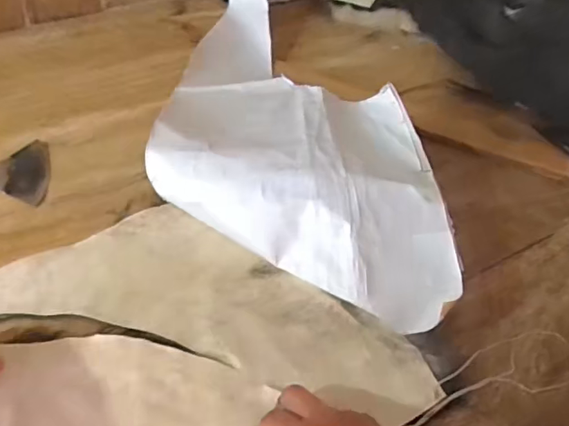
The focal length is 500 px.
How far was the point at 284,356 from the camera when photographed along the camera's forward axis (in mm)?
419

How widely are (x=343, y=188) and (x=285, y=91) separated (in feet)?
0.538

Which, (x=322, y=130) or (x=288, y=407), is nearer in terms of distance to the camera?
(x=288, y=407)

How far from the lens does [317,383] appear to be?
0.411 meters

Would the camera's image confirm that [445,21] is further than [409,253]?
Yes

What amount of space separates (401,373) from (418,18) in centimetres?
51.6

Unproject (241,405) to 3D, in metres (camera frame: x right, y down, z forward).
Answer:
(-0.033, 0.151, 0.395)

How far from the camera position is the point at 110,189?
52.7 centimetres

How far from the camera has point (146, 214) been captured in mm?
493

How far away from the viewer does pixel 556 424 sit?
40.5cm

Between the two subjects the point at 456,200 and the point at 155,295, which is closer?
the point at 155,295

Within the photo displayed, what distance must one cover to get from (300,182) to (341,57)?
0.308 m

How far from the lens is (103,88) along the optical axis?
62.3cm

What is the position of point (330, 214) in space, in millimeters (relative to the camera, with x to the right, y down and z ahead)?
(41, 2, 446)

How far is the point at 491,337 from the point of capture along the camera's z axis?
45.0 centimetres

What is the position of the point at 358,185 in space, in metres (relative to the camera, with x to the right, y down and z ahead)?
(0.068, -0.025, 0.459)

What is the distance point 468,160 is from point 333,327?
0.269 metres

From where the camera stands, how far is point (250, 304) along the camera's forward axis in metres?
0.444

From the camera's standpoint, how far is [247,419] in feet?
1.275

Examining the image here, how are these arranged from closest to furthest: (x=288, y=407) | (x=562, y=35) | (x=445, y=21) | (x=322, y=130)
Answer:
(x=288, y=407) < (x=322, y=130) < (x=562, y=35) < (x=445, y=21)

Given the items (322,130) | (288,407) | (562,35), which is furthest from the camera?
(562,35)

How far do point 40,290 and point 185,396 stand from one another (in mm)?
166

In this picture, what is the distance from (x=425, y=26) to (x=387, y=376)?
509 mm
